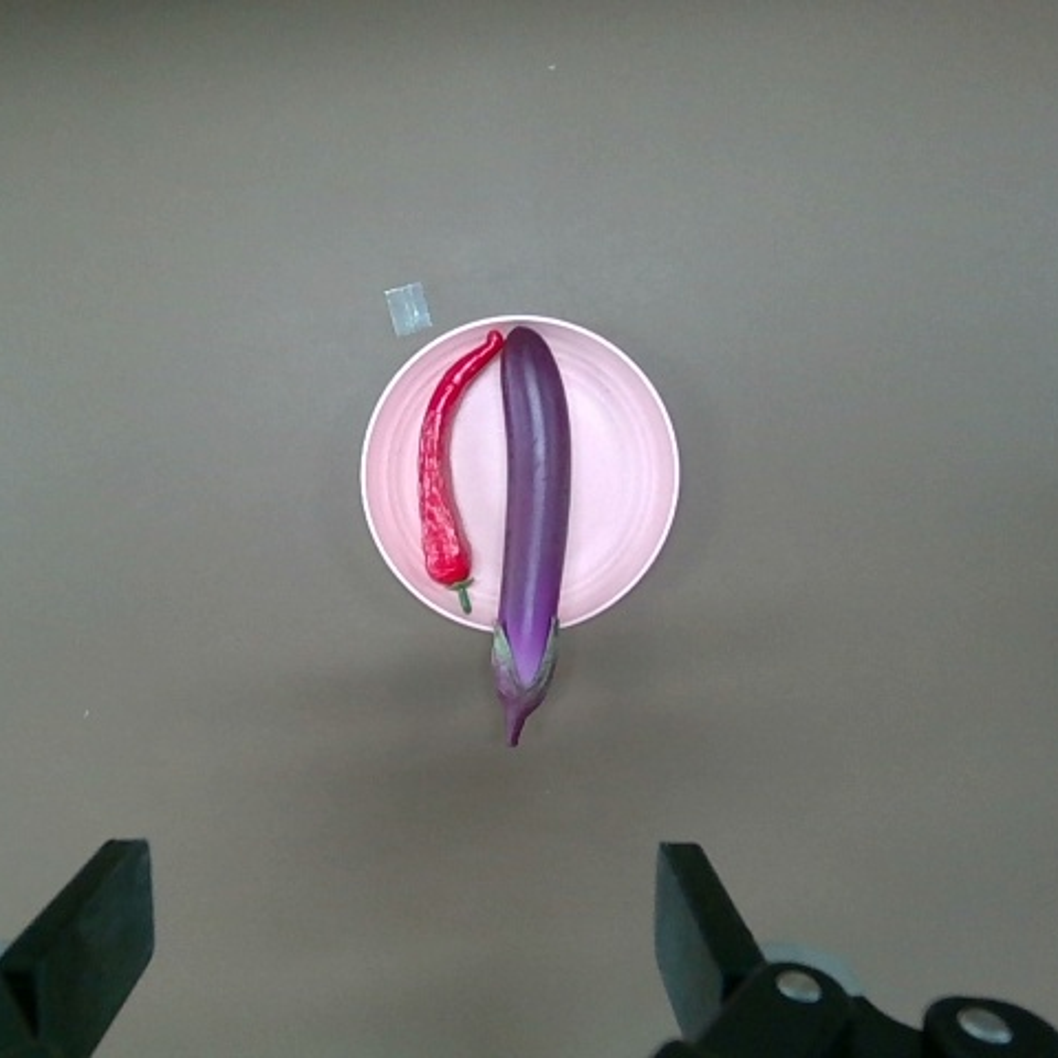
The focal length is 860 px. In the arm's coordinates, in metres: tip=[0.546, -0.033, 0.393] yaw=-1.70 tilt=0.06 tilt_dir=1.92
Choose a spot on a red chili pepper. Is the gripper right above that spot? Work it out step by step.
Red chili pepper: at (441, 534)
Spot straight below the gripper: (478, 564)
Offset right in the picture ≈ -0.022 m
Offset up in the picture ≈ 0.021 m
Picture right, in the arm's axes = (cos(yaw), sin(yaw)) = (cos(-1.70), sin(-1.70)) = (-0.129, -0.992)
Picture up, in the arm's axes = (-sin(yaw), cos(yaw)) = (0.992, -0.129)
Move = offset right · picture right + offset up · picture up = -0.022 · (-0.129, -0.992) + 0.021 · (0.992, -0.129) = (0.024, 0.019) m
Goal = tip + move = (0.546, -0.033) + (0.024, 0.019) = (0.570, -0.014) m
Length of the move = √(0.024² + 0.019²) = 0.031 m
Lined up (within 0.02 m)? 0.031 ≥ 0.02, so no
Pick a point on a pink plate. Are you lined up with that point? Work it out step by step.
Pink plate: at (622, 435)
Spot straight below the gripper: (478, 564)
Offset right in the picture ≈ 0.092 m
Offset up in the picture ≈ 0.081 m
Picture right, in the arm's axes = (cos(yaw), sin(yaw)) = (cos(-1.70), sin(-1.70)) = (-0.129, -0.992)
Picture up, in the arm's axes = (-sin(yaw), cos(yaw)) = (0.992, -0.129)
Move = offset right · picture right + offset up · picture up = 0.092 · (-0.129, -0.992) + 0.081 · (0.992, -0.129) = (0.068, -0.102) m
Goal = tip + move = (0.546, -0.033) + (0.068, -0.102) = (0.614, -0.135) m
Length of the move = √(0.068² + (-0.102)²) = 0.123 m
Lined up (within 0.02 m)? 0.123 ≥ 0.02, so no
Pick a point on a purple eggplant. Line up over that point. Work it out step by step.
Purple eggplant: at (534, 395)
Spot straight below the gripper: (478, 564)
Offset right in the picture ≈ 0.036 m
Offset up in the picture ≈ 0.105 m
Picture right, in the arm's axes = (cos(yaw), sin(yaw)) = (cos(-1.70), sin(-1.70)) = (-0.129, -0.992)
Picture up, in the arm's axes = (-sin(yaw), cos(yaw)) = (0.992, -0.129)
Move = offset right · picture right + offset up · picture up = 0.036 · (-0.129, -0.992) + 0.105 · (0.992, -0.129) = (0.100, -0.049) m
Goal = tip + move = (0.546, -0.033) + (0.100, -0.049) = (0.646, -0.082) m
Length of the move = √(0.100² + (-0.049)²) = 0.111 m
Lined up to begin with (within 0.02 m)? 0.111 ≥ 0.02, so no
